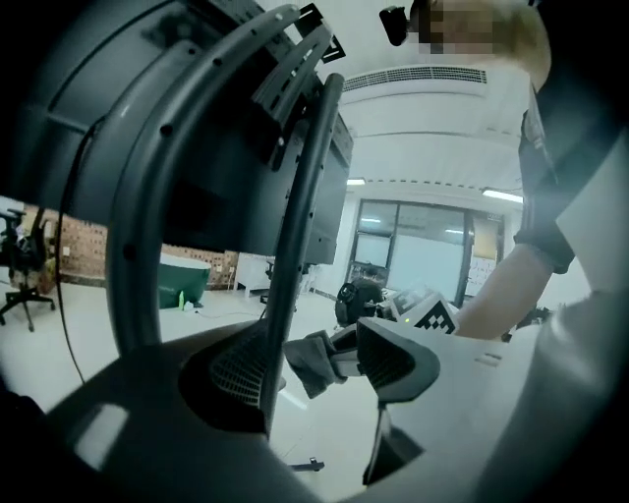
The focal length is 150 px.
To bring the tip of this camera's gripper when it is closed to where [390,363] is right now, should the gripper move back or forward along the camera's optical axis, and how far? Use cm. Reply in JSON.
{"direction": "back", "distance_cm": 5.5}

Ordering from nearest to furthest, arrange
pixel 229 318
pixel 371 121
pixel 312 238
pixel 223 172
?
pixel 223 172 < pixel 312 238 < pixel 371 121 < pixel 229 318

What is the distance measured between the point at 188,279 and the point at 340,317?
200.2cm

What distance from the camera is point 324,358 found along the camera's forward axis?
0.155 meters

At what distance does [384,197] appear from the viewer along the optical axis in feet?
11.397

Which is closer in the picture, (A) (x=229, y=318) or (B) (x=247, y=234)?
(B) (x=247, y=234)

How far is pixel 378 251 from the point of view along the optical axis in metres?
3.470

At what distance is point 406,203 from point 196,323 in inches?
179.25

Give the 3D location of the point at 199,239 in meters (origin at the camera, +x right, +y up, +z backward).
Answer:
(-0.171, 0.013, -0.189)

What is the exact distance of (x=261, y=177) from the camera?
0.266 metres

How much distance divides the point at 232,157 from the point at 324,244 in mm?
390

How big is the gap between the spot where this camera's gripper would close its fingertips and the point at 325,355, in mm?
92

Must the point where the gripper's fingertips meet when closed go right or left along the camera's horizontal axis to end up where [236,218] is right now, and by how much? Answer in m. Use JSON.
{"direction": "left", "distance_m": 0.141}

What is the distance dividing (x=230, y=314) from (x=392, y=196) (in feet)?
13.346

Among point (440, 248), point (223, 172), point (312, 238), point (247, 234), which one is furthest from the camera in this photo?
point (440, 248)

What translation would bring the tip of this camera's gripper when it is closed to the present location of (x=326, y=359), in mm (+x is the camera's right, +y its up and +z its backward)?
(8, -82, -46)

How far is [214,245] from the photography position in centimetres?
21.1

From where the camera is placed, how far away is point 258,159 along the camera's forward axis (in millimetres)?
250

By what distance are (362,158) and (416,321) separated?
3.138 metres

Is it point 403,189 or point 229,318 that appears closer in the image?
point 229,318

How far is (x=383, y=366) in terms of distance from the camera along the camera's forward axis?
0.060m

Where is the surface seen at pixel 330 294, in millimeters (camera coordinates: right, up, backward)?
(423, -1163, -3635)

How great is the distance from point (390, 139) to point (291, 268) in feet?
7.718

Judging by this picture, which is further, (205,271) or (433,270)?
(433,270)

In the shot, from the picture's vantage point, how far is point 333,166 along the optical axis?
21.64 inches

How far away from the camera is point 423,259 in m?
2.949

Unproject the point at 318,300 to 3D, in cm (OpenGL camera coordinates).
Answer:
(11.5, -119.9, -331.1)
